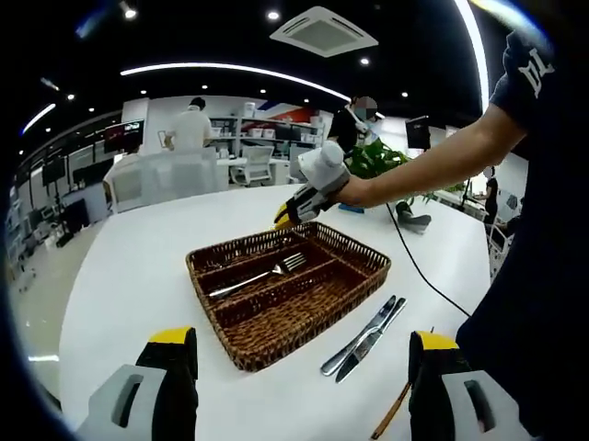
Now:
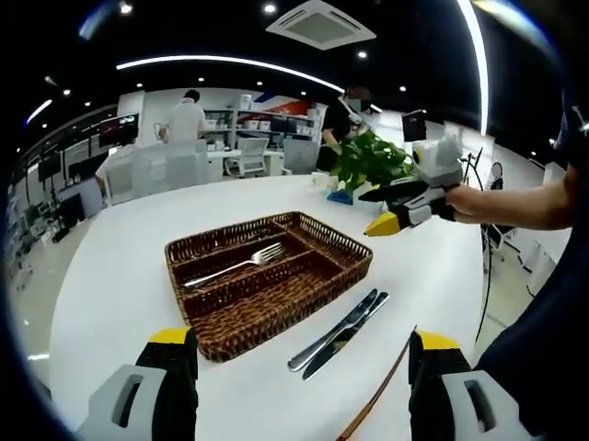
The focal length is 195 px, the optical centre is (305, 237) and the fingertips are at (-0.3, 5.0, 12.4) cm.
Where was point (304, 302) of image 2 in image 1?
[333, 310]
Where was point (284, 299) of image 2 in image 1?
[311, 307]
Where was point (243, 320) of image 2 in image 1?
[273, 329]
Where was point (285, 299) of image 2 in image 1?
[312, 307]
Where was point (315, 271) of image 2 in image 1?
[336, 280]
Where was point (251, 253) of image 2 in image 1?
[274, 262]
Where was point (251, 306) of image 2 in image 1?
[280, 315]
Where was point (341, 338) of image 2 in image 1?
[366, 342]
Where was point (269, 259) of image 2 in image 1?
[292, 269]
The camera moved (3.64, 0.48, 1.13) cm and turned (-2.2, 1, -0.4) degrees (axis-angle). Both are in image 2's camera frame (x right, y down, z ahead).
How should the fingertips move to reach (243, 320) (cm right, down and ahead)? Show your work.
In image 1: (273, 329)
Lens distortion: too large to triangulate
Depth ≈ 24.9 cm
Right of the camera ≈ -8.8 cm
Down from the camera ≈ 11.8 cm
Offset = (right, down, depth) - fingertips = (-8.8, 11.8, 24.9) - (-0.3, 5.0, 12.4) = (-8.5, 6.8, 12.5) cm
Between the fingers? no
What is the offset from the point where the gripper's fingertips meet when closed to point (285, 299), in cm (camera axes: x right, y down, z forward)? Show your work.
In image 1: (312, 307)
Lens distortion: small
Without the rotation = (312, 307) rotated by (2.2, -1, 0.4) degrees = (308, 299)
Disparity in x = 308 - 285 = 23 px
Pixels from centre = 308 - 305 = 3 px
Depth = (focal length · move right - pixels from centre · move ahead) / disparity = (195 · 3.64 - 3 · 1.13) / 23 = (709.8 - 3.39) / 23 = 706.41 / 23 = 30.7 cm
Right of the camera ≈ -3.2 cm
Down from the camera ≈ 10.1 cm
Offset = (right, down, depth) - fingertips = (-3.2, 10.1, 30.7) - (-0.3, 5.0, 12.4) = (-2.9, 5.1, 18.3) cm
Between the fingers? no
